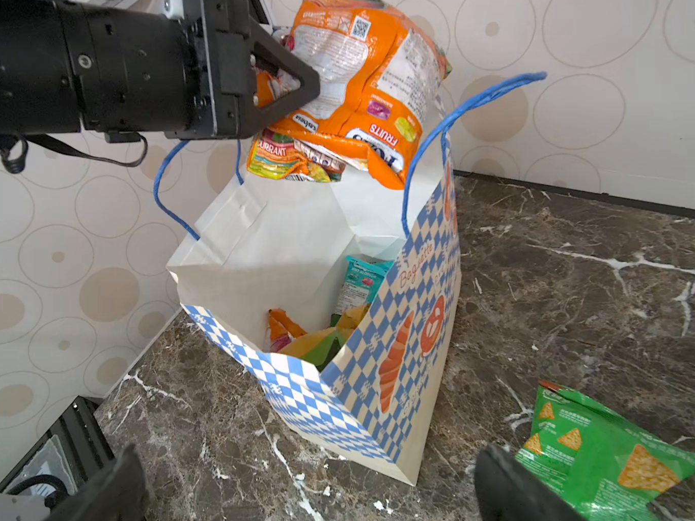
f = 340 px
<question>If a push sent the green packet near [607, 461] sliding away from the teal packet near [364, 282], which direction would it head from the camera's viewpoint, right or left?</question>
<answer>right</answer>
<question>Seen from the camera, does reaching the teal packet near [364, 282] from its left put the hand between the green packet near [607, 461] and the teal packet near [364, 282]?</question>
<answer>no</answer>
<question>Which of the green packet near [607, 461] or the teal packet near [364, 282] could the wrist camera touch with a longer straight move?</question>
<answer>the teal packet</answer>
